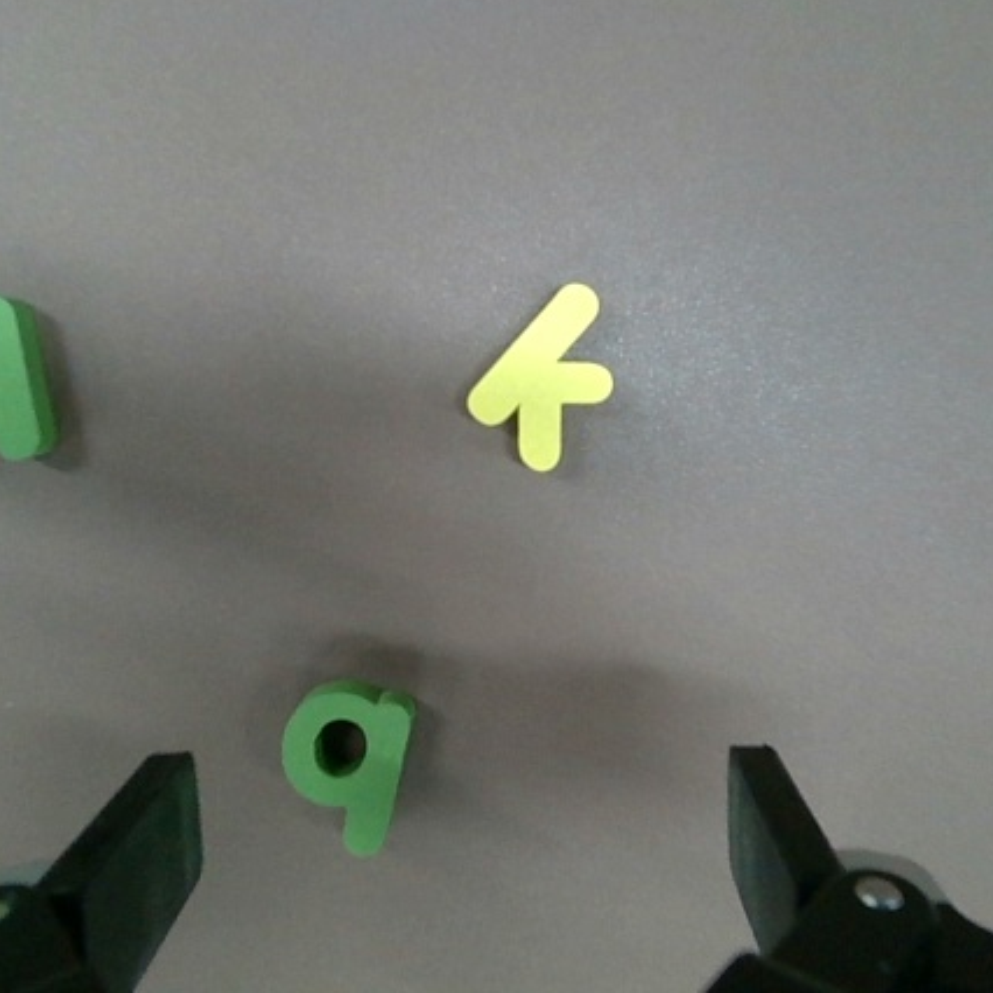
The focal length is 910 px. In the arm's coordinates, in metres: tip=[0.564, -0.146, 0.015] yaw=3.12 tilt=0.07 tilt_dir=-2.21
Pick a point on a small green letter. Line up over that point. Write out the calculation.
Small green letter: pixel (346, 737)
Where the gripper would land: (466, 723)
Gap right in the image ≈ -0.025 m
Gap up in the image ≈ -0.003 m
Image right, in the arm's axes = (cos(yaw), sin(yaw)) = (cos(3.12), sin(3.12)) = (-1.000, 0.022)
Image up, in the arm's axes = (-sin(yaw), cos(yaw)) = (-0.022, -1.000)
Move = gap right × image right + gap up × image up = -0.025 × (-1.000, 0.022) + (-0.003) × (-0.022, -1.000) = (0.025, 0.002) m
New position = tip + move = (0.564, -0.146) + (0.025, 0.002) = (0.589, -0.144) m
Distance to move = √(0.025² + 0.002²) = 0.025 m
Already lined up (within 0.02 m)? 0.025 ≥ 0.02, so no
